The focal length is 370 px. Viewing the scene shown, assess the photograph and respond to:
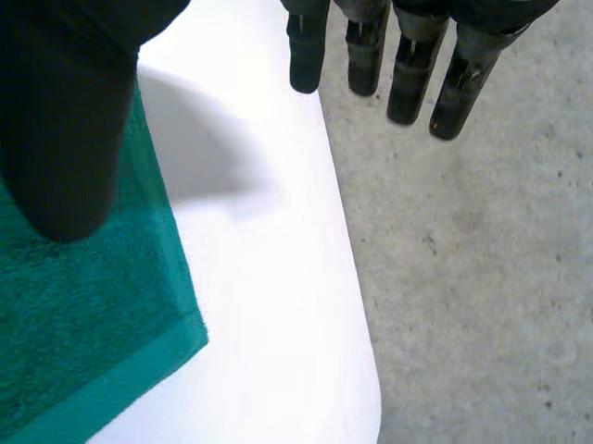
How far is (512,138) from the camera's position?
43.2 centimetres

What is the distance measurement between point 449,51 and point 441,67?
2.0 centimetres

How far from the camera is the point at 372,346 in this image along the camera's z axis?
0.532 metres

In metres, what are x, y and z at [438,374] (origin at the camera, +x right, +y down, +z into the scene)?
(0.202, 0.216, 0.503)

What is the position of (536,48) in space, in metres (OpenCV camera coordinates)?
(0.277, -0.194, 0.411)

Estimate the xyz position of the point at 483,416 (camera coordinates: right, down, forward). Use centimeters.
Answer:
(25.7, 26.8, 48.8)

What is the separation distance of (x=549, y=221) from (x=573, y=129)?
4.25 inches

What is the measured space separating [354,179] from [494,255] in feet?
0.666

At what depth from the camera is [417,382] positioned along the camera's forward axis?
515 mm

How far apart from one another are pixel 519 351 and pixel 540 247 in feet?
0.453

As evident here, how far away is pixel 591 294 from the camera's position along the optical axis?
0.424 meters

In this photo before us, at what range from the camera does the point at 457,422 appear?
502 mm

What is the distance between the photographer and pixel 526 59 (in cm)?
41.6

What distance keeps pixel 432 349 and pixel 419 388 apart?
0.208 ft

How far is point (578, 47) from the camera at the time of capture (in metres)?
0.398

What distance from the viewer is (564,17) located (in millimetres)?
399

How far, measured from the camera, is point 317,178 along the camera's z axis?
1.483 feet

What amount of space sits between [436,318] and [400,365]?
0.090 meters
